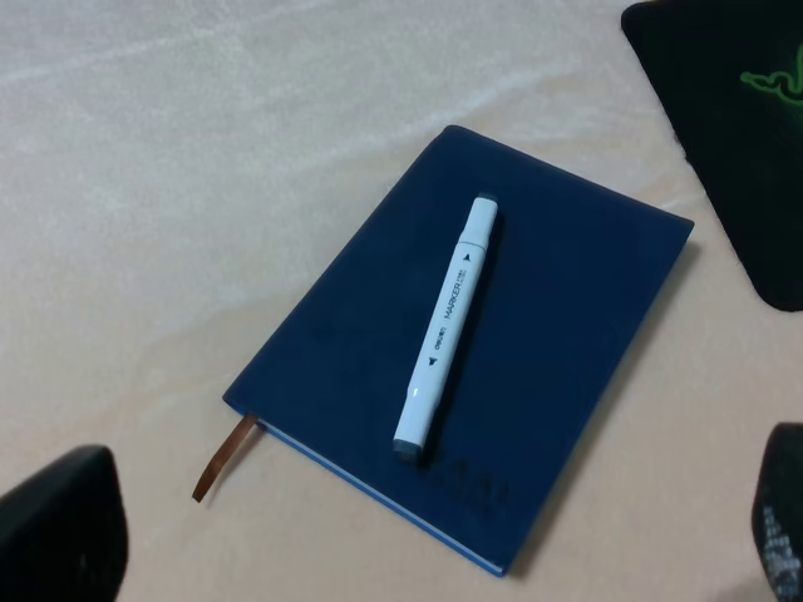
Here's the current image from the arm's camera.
Q1. hmm, the pen near (447, 324)... left of my hand or right?
A1. Right

Q2. Depth reading at the pen near (447, 324) in centimetres?
A2. Roughly 36.1 cm

